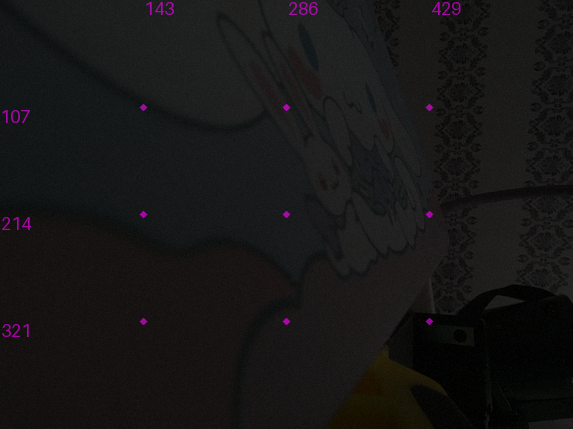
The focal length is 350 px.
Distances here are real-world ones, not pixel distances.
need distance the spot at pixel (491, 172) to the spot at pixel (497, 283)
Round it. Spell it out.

Nineteen centimetres.

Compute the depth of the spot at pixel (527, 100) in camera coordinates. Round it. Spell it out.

Fifty-four centimetres.

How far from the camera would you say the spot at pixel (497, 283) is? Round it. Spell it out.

Fifty-eight centimetres.

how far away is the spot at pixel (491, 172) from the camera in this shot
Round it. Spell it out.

Fifty-seven centimetres.

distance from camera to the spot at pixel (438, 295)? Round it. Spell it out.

Sixty-two centimetres.

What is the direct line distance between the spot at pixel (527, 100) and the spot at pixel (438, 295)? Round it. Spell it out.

Thirty-four centimetres.

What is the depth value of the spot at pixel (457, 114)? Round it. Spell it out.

Fifty-seven centimetres.

